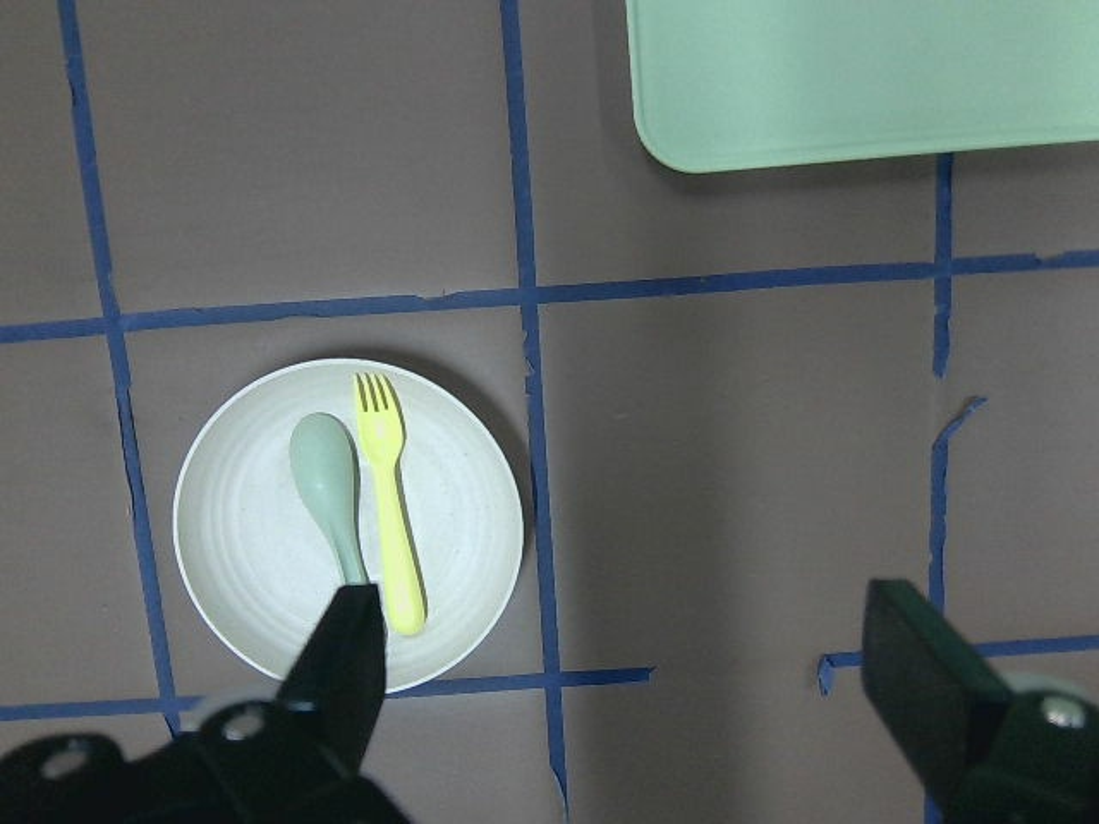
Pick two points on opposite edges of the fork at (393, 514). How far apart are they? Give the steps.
Physical size ≈ 15.9 cm
Endpoints: (373, 374), (410, 634)
Apparent size = √((410 - 373)² + (634 - 374)²) = 263 px
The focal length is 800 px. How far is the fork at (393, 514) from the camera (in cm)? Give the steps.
Depth = focal length · physical size / apparent size = 800 · 15.9 / 263 = 48.4 cm
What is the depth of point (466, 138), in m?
0.451
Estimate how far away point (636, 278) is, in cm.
46.6
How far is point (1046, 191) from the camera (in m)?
0.459
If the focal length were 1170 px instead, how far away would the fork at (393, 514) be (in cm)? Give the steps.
Depth = focal length · physical size / apparent size = 1170 · 15.9 / 263 = 70.7 cm
